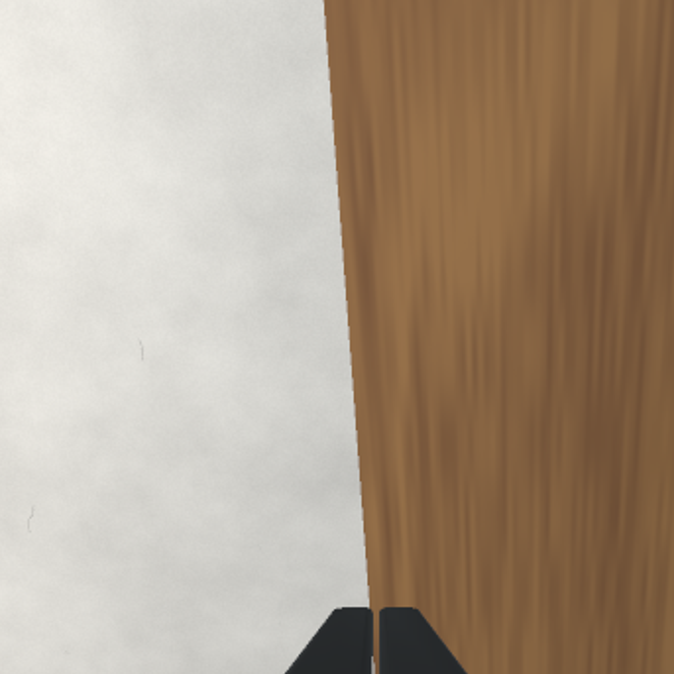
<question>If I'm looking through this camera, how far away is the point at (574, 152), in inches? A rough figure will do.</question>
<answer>Around 9in.</answer>
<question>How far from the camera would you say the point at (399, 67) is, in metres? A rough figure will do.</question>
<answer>Around 0.23m.</answer>
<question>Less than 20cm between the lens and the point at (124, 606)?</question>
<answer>No.</answer>
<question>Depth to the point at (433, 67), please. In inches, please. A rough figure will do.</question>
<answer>Around 9in.</answer>
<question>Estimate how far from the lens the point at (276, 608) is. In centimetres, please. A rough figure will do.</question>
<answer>Around 30cm.</answer>
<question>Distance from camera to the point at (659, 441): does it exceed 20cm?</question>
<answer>Yes.</answer>
